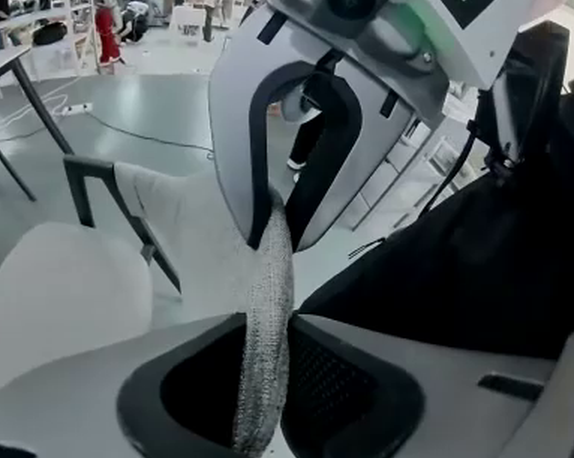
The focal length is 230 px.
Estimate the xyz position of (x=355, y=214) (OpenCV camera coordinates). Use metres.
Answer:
(0.423, -0.083, 1.373)

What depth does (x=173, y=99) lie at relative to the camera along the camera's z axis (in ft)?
5.244

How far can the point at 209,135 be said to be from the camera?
1429mm

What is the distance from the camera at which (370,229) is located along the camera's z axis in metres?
1.340

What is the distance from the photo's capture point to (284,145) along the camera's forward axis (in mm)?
1590

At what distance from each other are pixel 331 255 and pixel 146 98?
6.232 feet

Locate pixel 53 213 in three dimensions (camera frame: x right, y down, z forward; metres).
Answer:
(-1.152, -0.046, 0.787)

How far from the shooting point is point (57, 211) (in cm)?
80.3

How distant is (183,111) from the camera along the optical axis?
5.021ft

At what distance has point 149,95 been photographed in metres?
1.541

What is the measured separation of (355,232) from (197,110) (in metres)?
1.525

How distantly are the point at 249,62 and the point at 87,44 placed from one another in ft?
11.098

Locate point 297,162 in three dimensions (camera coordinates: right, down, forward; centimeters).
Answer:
(7.2, -42.7, 141.5)

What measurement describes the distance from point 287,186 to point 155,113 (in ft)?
3.874

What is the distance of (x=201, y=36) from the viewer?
3.618 meters

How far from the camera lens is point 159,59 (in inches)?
104.33
